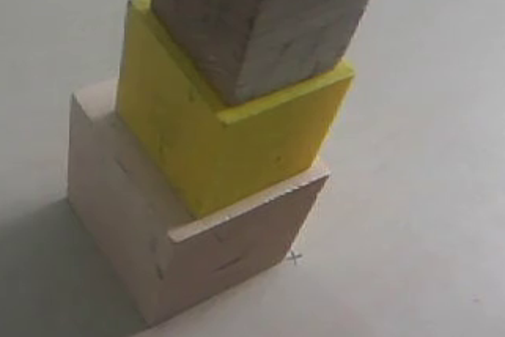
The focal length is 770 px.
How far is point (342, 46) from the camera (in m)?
0.268
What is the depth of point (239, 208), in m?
0.309
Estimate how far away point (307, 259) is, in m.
0.406
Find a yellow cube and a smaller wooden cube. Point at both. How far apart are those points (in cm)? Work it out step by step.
Yellow cube: at (219, 153), depth ~ 26.7 cm
Smaller wooden cube: at (173, 260), depth ~ 30.7 cm
Gap across the image ~ 4.5 cm
Depth gap = 30.7 - 26.7 = 4.0 cm
Distance = sqrt(gap across the image**2 + depth gap**2) = sqrt(4.5**2 + 4.0**2) = 6.0 cm
